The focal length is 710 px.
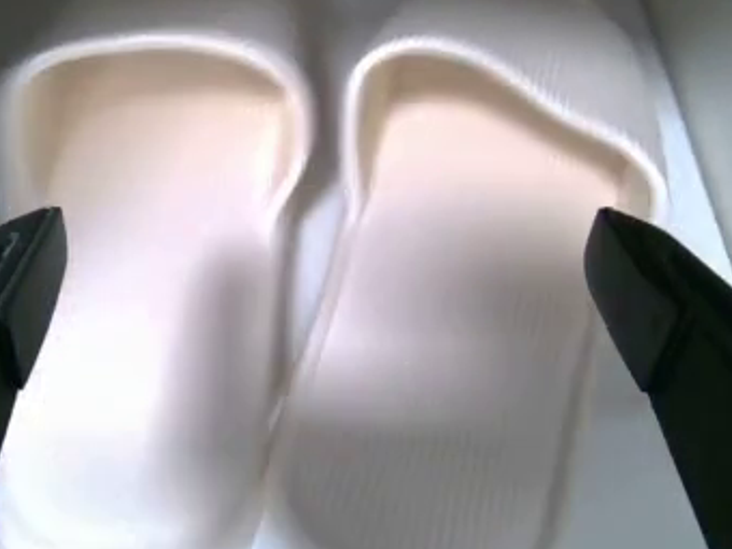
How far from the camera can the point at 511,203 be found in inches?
8.62

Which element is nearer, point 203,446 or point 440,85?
point 203,446

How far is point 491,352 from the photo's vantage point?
19.3 cm

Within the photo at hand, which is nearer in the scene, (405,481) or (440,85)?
(405,481)

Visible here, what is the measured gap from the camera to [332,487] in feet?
0.554

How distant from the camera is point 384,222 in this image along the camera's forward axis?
0.697ft

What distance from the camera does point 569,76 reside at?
198 mm

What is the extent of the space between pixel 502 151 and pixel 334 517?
0.411ft

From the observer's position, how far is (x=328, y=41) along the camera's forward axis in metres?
0.255

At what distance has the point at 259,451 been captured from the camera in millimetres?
175

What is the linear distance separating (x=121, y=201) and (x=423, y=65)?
0.357 ft

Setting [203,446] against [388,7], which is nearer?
[203,446]

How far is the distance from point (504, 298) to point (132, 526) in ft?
0.377

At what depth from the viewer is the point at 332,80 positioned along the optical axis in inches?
9.66

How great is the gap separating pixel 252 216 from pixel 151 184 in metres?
0.034

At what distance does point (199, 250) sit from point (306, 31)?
0.105 metres

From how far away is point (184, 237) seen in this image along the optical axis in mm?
204

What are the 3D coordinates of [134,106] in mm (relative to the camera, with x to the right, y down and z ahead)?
(-76, -55, 218)

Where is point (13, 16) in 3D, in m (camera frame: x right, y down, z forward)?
(-0.137, -0.101, 0.255)

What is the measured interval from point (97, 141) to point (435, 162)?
0.108 metres

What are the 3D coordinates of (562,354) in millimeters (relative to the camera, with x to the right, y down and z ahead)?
(52, 21, 196)
